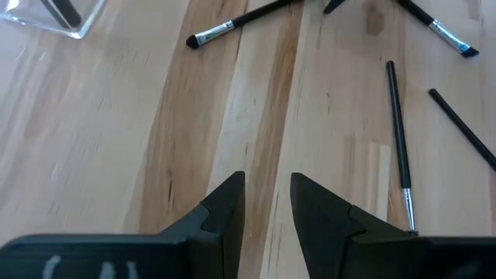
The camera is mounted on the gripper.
Input: A stop to keep the silver ferrule at pixel 462,46 from being shoved away by the gripper should go on which side of the silver ferrule at pixel 462,46, right or left, in the camera's view?
Output: right
Input: With image rows numbered from the top starting at zero, is the row number of the silver ferrule at pixel 462,46 smaller than that of the thin black-handled brush at pixel 483,150?
Output: yes
Input: In a 180-degree rotated copy of this photo, is the gripper to the right of the thin black-handled brush at pixel 483,150?
Output: yes
Input: With y measured downward from the top of the image, whose center has the lower y number, the thin black-handled brush at pixel 483,150 or the silver ferrule at pixel 462,46?
Output: the silver ferrule
